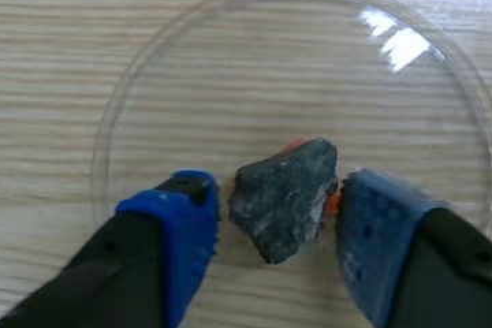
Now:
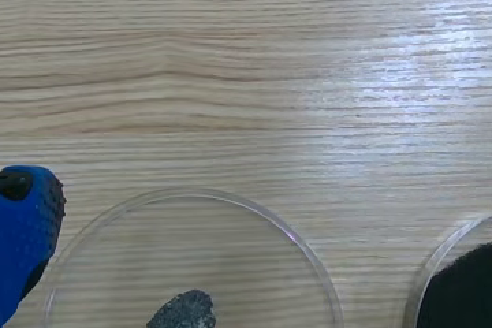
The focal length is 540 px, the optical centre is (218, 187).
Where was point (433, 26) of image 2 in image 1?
out of view
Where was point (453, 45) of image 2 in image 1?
out of view
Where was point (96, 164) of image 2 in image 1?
out of view
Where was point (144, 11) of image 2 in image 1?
out of view
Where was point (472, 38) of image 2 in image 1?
out of view
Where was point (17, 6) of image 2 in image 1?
out of view
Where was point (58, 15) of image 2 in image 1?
out of view
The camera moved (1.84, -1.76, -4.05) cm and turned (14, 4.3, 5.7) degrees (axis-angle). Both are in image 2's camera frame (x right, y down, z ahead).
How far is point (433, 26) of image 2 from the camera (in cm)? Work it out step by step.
Match in image 1: out of view, so can't triangulate
Estimated depth ~ 17.8 cm
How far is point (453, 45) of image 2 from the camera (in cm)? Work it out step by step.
Match in image 1: out of view, so can't triangulate
Estimated depth ~ 17.7 cm
